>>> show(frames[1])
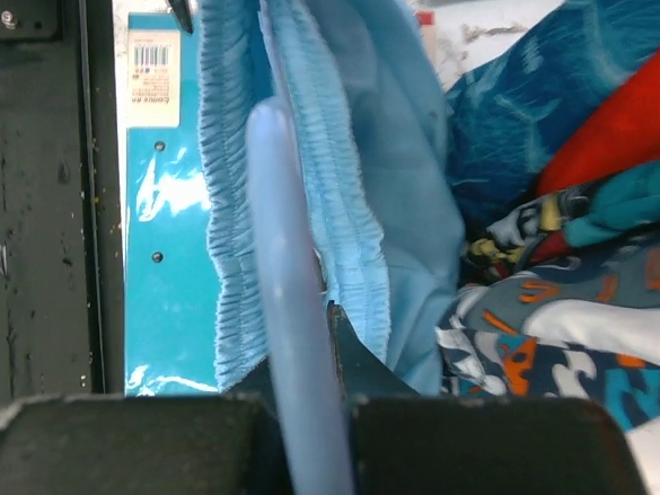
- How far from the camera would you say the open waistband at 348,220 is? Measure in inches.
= 7.6
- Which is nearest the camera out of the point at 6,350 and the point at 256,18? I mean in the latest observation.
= point at 256,18
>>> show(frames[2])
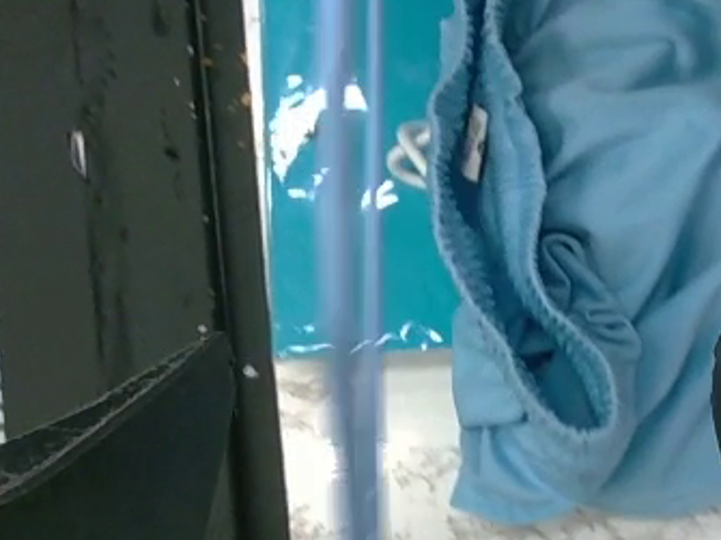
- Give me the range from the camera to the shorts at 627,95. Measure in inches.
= 13.5
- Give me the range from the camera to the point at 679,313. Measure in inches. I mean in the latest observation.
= 13.7
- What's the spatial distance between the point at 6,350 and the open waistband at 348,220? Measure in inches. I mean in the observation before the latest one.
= 12.5
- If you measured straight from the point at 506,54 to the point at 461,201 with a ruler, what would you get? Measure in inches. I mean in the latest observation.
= 2.8
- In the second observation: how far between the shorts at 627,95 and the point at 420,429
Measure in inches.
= 7.8
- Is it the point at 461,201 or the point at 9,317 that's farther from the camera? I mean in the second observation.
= point at 9,317
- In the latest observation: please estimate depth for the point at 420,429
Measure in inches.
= 17.1
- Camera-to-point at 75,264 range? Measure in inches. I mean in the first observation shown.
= 14.0
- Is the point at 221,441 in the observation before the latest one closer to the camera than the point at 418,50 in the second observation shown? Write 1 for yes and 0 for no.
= 1
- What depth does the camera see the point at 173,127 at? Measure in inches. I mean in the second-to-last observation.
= 13.6
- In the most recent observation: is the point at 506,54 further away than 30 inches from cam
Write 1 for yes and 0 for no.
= 0
